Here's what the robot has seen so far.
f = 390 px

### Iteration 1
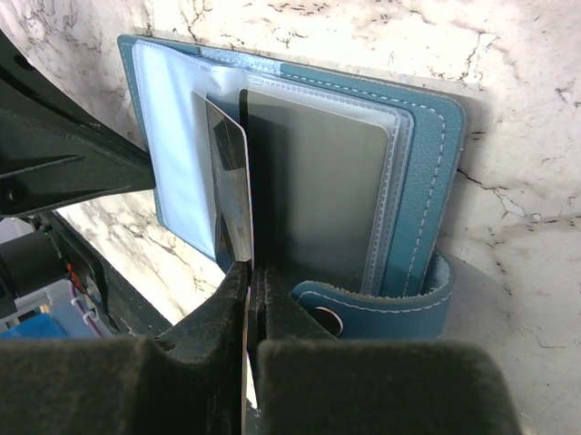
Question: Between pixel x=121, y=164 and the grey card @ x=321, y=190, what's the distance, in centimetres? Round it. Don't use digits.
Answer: twelve centimetres

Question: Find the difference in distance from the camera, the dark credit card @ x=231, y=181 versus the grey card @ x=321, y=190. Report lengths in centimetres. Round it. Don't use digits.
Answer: two centimetres

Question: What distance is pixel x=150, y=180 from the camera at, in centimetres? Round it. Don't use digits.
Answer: twenty centimetres


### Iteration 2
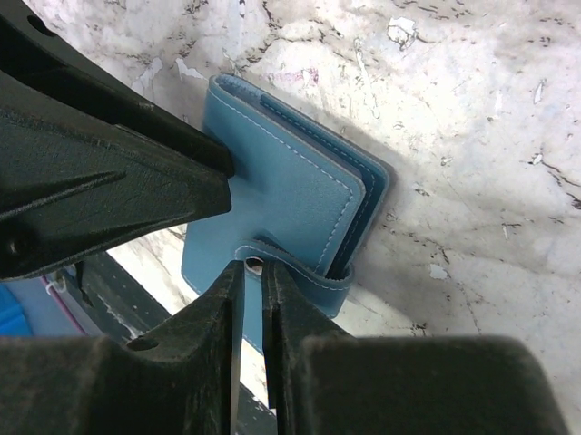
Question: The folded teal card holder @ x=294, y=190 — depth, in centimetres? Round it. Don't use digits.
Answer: thirteen centimetres

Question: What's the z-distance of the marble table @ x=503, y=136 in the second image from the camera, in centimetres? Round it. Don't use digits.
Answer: ten centimetres

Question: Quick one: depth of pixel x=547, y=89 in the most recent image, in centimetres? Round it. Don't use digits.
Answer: nine centimetres

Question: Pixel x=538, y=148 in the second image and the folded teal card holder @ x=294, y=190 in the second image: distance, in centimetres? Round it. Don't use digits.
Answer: seven centimetres

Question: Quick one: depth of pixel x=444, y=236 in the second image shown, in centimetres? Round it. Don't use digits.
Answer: twelve centimetres

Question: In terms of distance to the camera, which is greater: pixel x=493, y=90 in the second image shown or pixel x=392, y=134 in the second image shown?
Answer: pixel x=392, y=134 in the second image shown

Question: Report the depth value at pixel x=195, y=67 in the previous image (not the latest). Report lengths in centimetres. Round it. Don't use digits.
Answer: fourteen centimetres

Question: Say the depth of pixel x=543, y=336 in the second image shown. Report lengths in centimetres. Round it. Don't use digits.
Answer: twelve centimetres

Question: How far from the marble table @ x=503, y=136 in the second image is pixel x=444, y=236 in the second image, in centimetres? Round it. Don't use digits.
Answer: three centimetres

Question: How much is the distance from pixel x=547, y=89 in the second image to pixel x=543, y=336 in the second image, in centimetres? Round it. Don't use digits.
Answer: seven centimetres

